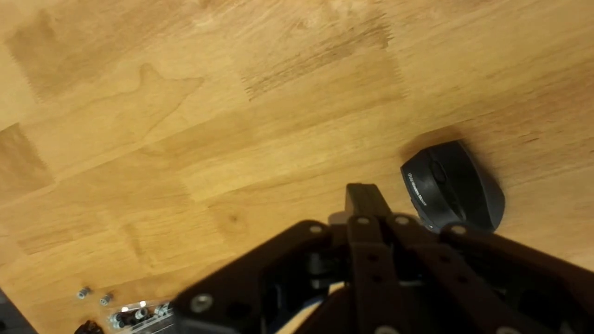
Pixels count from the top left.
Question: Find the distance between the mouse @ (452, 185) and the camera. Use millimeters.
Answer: 284

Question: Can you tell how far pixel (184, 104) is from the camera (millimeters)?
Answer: 336

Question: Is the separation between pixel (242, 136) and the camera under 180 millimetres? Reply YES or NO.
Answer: NO.

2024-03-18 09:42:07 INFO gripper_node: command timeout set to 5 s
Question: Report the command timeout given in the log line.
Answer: The command timeout is 5 s.

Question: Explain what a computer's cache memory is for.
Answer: Cache memory keeps frequently used data close to the processor so it can be accessed faster.

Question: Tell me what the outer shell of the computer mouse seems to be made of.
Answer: Black plastic

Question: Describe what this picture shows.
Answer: A black computer mouse sits on a light wooden surface beside a black robotic gripper, with a few small screws and metallic parts at the lower left.

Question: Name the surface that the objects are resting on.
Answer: A light wooden tabletop

